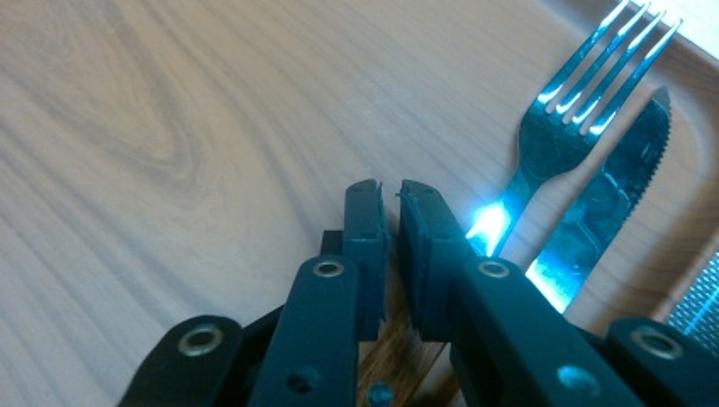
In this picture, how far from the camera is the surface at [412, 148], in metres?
0.118m

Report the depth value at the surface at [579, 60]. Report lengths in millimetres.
127mm

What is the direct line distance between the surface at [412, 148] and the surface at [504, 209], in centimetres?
3.4cm

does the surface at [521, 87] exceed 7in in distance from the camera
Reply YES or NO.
NO

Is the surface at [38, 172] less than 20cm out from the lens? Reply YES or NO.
YES

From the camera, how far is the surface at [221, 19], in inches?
5.2in

